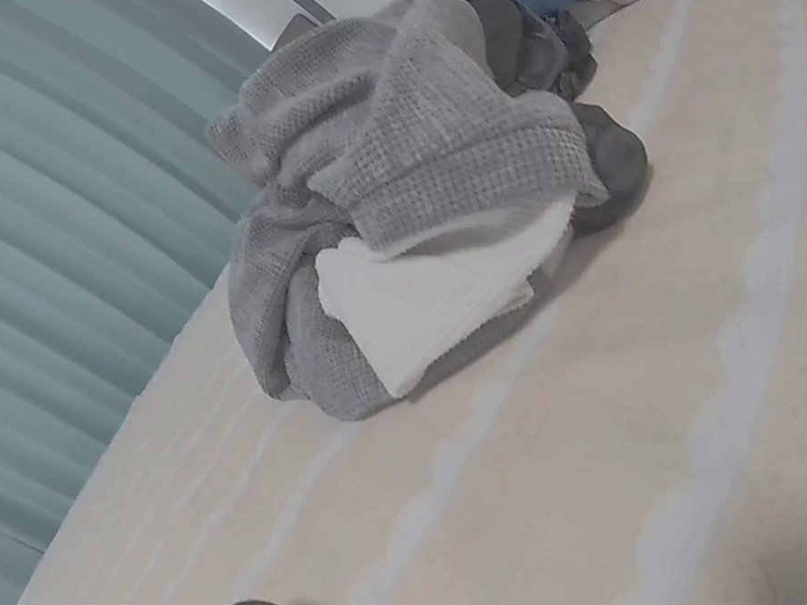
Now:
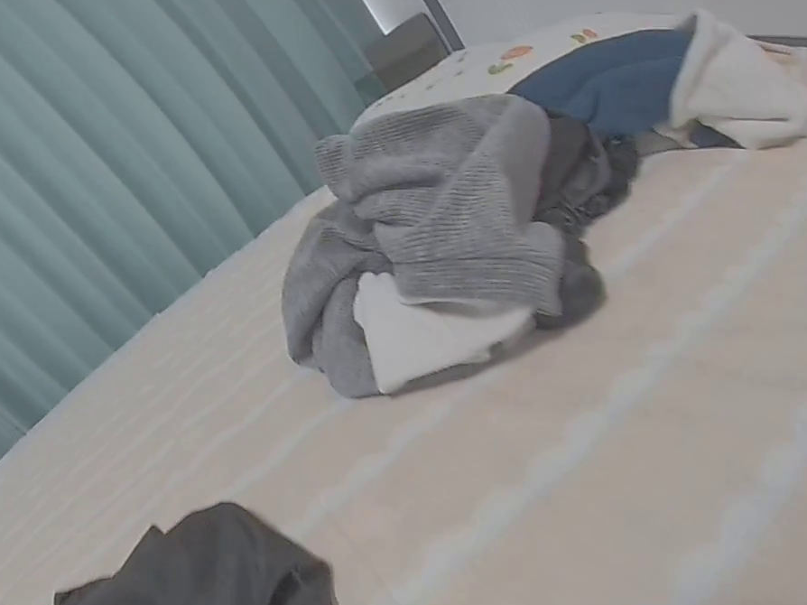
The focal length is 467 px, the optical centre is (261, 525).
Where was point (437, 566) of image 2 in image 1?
out of view
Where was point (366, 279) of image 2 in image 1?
[324, 258]
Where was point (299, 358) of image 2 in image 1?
[276, 390]
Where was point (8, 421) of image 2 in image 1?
[27, 545]
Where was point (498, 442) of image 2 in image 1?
[612, 415]
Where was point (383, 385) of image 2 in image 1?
[393, 386]
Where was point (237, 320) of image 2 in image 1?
[207, 375]
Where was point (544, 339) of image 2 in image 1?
[597, 245]
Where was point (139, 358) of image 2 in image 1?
[126, 448]
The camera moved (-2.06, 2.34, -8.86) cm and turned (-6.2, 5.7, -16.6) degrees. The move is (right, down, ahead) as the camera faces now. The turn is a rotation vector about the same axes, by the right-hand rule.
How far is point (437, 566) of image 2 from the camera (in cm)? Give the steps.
Same point in image 1: out of view, so can't triangulate
Depth ≈ 18.2 cm
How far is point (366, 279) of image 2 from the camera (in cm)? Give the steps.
Same point in image 1: (324, 258)
Lens distortion: too large to triangulate
Depth ≈ 28.6 cm
